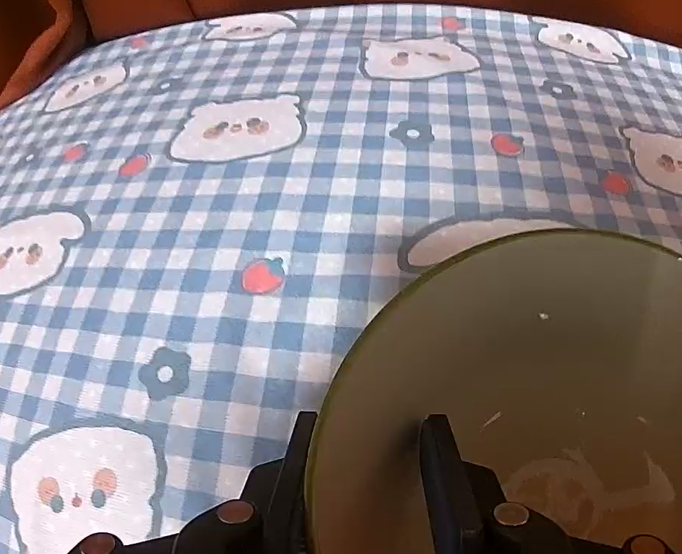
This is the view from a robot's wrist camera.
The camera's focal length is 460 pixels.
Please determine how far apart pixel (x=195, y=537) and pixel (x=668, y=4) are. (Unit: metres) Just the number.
0.568
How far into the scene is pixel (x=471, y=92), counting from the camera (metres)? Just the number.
0.324
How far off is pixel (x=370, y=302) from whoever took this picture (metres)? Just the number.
0.227
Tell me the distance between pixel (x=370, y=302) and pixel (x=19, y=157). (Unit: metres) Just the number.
0.365
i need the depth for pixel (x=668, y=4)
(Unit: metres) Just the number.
0.331
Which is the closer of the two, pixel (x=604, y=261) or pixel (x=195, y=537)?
pixel (x=195, y=537)
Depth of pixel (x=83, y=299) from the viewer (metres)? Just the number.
0.245
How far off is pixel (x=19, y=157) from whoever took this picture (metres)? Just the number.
0.346
